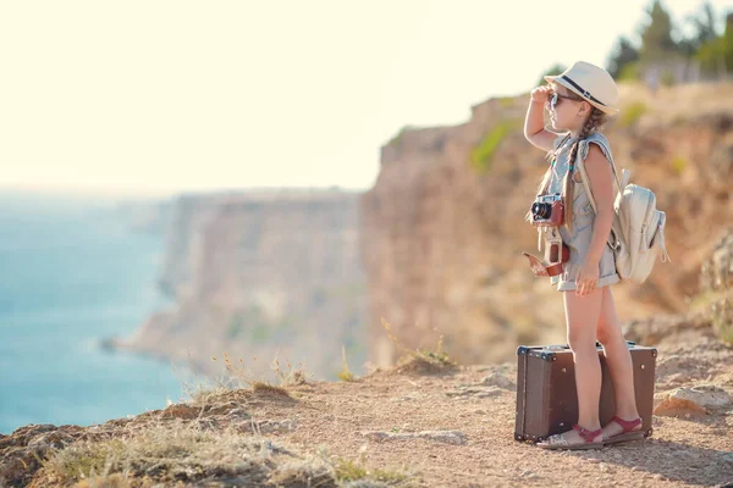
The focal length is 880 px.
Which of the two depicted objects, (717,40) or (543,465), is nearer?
(543,465)

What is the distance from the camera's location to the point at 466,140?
75.4 feet

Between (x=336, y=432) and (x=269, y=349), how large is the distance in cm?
6582

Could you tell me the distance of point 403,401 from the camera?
481 centimetres

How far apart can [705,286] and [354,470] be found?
18.7 ft

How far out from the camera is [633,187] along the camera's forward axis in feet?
12.5

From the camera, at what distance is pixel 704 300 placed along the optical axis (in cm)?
780

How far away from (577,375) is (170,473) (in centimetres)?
178

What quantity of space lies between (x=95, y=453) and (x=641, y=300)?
15.3 meters

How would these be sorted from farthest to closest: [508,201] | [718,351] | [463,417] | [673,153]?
[508,201], [673,153], [718,351], [463,417]

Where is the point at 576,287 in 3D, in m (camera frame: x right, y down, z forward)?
(0.89, 0.18, 3.74)

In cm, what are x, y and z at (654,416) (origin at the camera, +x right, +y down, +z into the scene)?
(151, 91, 461)

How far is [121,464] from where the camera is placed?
3.24 meters

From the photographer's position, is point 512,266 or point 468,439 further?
point 512,266

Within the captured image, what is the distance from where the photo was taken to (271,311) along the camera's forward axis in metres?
75.5

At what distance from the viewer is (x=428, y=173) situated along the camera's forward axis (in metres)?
25.1

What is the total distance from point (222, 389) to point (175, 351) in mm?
69699

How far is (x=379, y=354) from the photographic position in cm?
2916

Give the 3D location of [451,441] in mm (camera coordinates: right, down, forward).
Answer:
(378, 879, 3920)

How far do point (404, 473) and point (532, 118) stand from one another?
1825mm

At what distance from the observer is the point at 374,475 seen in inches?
124

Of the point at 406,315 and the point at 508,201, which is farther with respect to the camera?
the point at 406,315

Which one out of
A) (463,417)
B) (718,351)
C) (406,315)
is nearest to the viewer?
(463,417)
